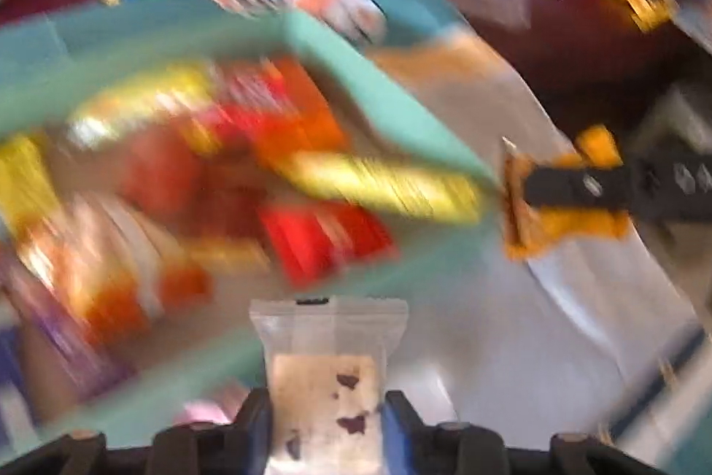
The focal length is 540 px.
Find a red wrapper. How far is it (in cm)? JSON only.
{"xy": [316, 242], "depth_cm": 30.9}
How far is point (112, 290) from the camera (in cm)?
23.7
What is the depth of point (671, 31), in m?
0.974
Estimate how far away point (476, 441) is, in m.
0.095
